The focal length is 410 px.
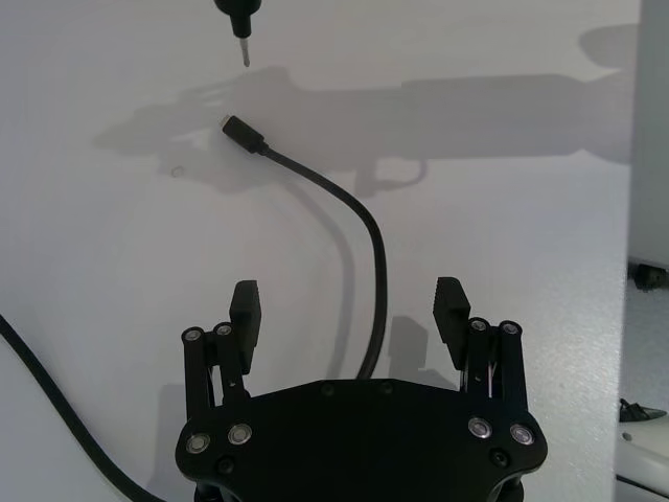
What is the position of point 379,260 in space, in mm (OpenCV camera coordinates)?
(24, 4, 214)

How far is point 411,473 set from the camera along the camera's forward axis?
0.090 m

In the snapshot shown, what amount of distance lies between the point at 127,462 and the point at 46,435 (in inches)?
1.58

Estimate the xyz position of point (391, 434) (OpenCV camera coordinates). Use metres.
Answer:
(0.014, 0.044, 0.099)

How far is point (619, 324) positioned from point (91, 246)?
0.275 metres

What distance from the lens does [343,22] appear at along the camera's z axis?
0.328 meters

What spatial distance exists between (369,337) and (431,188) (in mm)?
97

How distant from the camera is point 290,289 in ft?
0.683

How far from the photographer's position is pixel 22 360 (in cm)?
19.5

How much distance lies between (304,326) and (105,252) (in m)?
0.121

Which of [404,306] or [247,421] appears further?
[404,306]

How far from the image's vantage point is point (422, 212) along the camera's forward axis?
0.230m

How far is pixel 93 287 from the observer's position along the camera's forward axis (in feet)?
0.702

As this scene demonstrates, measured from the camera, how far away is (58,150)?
0.881ft

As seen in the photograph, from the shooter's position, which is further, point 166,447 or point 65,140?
point 65,140

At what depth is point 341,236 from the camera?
8.80 inches

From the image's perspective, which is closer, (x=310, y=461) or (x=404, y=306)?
(x=310, y=461)
